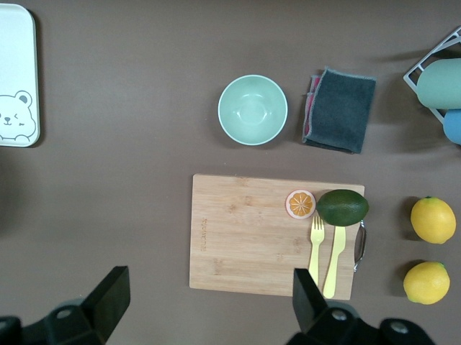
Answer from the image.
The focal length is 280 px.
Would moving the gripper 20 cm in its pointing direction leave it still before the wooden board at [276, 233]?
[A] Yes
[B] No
A

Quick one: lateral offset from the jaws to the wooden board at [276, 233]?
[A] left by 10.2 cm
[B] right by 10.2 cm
B

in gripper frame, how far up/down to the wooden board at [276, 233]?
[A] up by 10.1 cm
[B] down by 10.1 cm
B

